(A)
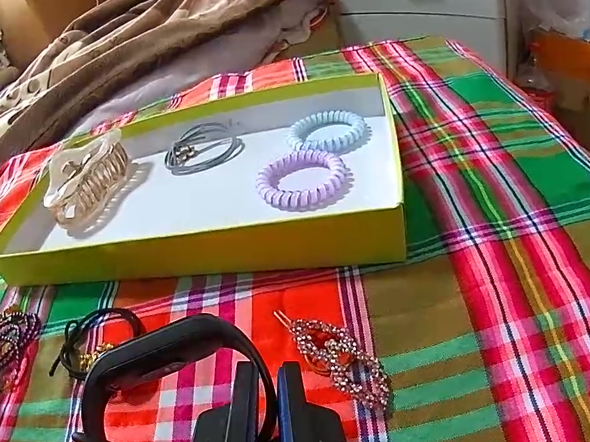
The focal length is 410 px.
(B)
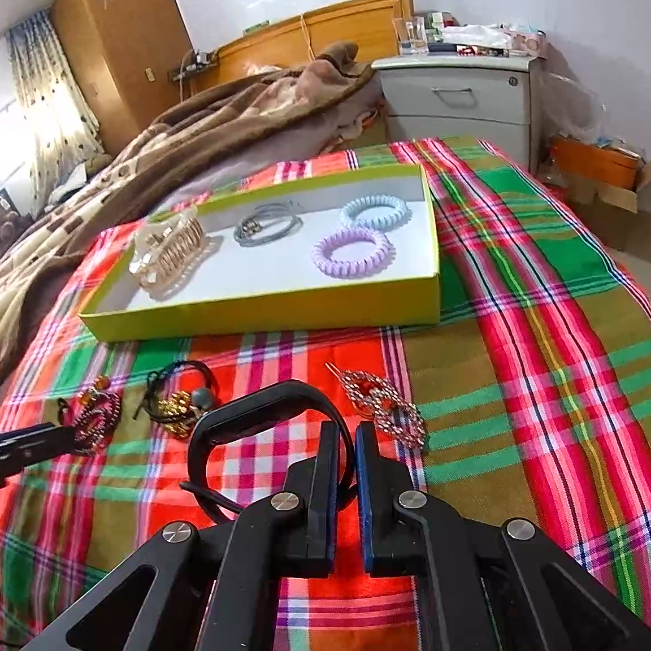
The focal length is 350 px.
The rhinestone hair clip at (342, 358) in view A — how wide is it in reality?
21 mm
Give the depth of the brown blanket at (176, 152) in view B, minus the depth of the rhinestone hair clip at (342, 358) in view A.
420 mm
